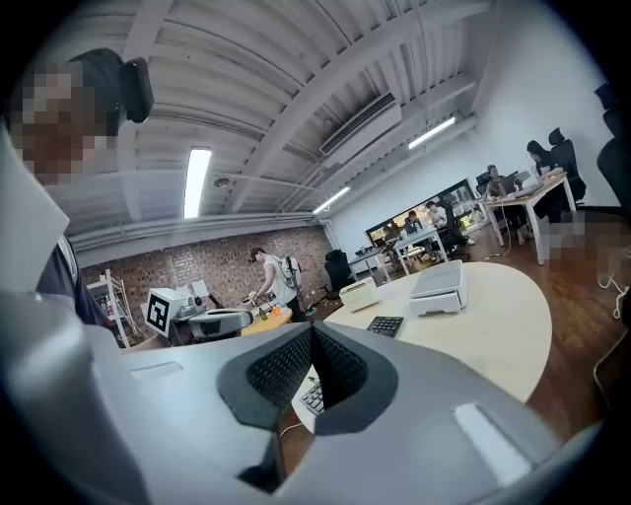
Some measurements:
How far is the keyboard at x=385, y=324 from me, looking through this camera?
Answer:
1.6 feet or so.
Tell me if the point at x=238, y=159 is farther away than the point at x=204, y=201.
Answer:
no
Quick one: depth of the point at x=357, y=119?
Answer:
Estimated at 5.9 feet.
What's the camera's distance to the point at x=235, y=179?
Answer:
It's about 7.6 feet away.
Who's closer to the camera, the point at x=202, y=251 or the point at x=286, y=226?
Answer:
Looks like the point at x=202, y=251.
